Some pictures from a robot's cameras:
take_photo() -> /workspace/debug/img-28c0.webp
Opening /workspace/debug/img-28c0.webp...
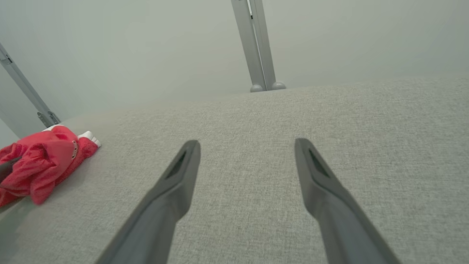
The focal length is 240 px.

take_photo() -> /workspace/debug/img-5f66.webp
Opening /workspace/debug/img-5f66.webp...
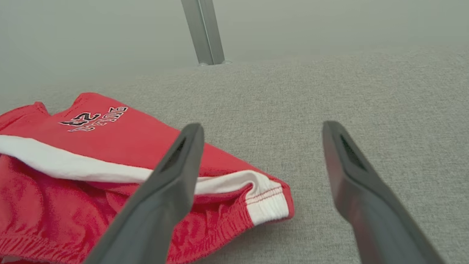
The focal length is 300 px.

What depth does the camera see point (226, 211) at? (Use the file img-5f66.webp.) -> 19.5 centimeters
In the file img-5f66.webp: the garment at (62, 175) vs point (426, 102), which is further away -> Point (426, 102)
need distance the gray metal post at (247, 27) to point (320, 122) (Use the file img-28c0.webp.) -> 44.0 centimeters
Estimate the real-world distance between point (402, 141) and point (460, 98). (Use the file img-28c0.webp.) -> 10.2 centimeters
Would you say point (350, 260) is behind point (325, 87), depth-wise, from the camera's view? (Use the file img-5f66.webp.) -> No
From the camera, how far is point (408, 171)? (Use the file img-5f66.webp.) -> 22.1 centimeters
